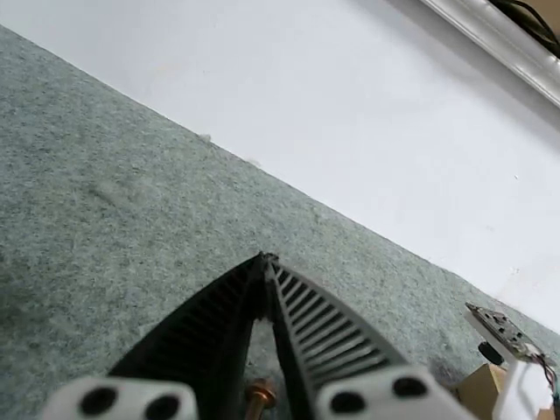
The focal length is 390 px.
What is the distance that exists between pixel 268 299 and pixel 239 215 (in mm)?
268

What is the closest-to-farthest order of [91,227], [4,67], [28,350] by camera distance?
1. [28,350]
2. [91,227]
3. [4,67]

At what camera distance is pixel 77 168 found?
0.307 m

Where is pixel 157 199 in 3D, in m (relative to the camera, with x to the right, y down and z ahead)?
(-0.102, -0.009, 0.331)

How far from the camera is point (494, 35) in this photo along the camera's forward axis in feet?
1.236

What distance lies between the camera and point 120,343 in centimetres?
22.2

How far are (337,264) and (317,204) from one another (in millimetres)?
103

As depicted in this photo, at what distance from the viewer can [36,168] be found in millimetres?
284

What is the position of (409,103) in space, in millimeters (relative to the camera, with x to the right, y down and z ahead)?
(142, -117, 432)

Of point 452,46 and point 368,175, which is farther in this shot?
point 368,175

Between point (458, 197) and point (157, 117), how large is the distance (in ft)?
1.220

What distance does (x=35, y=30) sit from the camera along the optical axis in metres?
0.399

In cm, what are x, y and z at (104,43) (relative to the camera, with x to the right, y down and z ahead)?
(-17.8, -17.1, 40.4)

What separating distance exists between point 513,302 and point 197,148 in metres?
0.510

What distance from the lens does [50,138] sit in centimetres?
31.5

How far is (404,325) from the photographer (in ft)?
1.300

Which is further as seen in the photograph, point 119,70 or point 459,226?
point 459,226

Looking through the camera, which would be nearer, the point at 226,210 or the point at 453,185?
the point at 226,210

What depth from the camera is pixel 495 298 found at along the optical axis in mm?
583

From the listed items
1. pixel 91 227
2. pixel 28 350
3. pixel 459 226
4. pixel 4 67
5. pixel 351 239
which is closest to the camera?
pixel 28 350

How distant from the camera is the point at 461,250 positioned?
54.2 centimetres

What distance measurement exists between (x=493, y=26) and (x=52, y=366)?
0.433m

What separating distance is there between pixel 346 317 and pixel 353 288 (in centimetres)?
31.0
